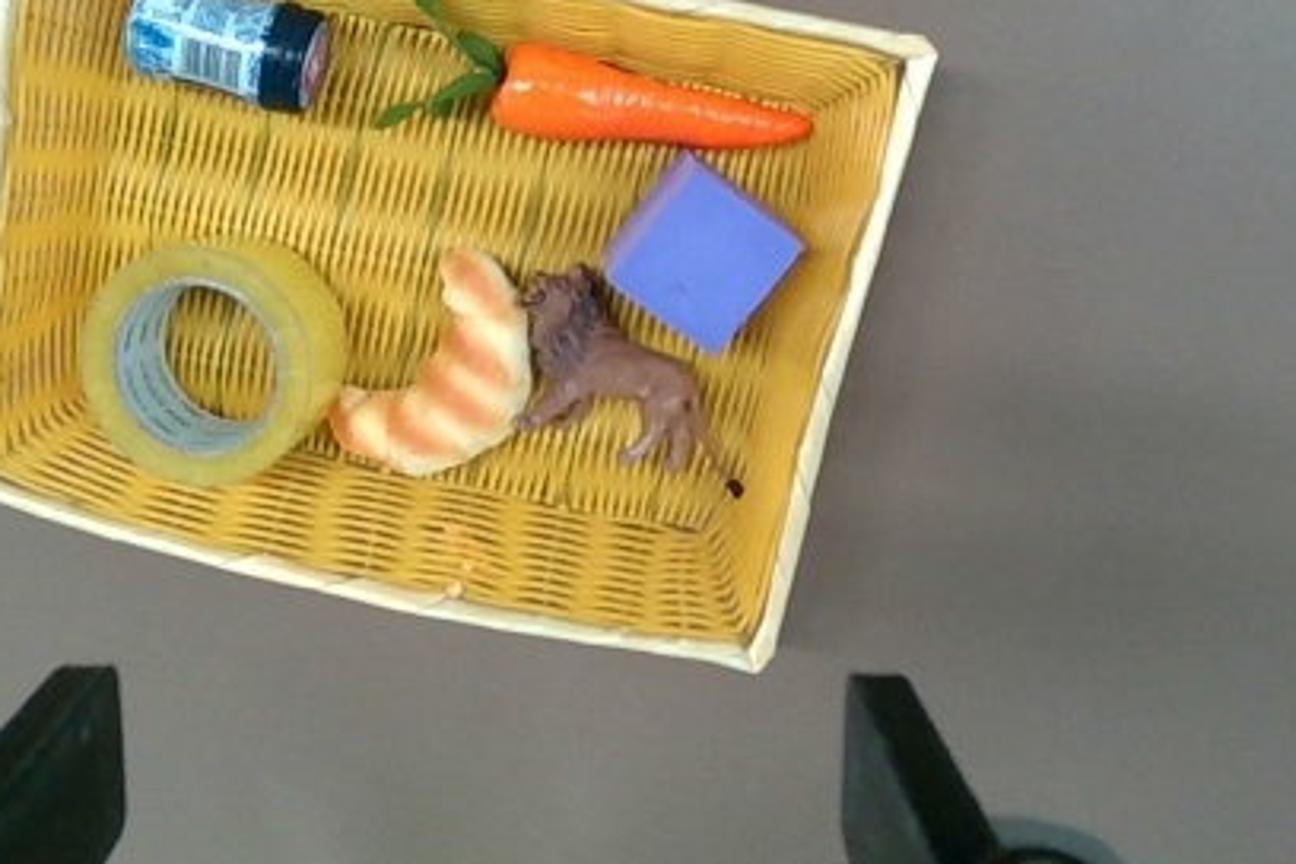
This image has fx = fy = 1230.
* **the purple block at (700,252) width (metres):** 0.066
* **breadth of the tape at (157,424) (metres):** 0.119
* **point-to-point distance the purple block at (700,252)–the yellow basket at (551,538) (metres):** 0.166
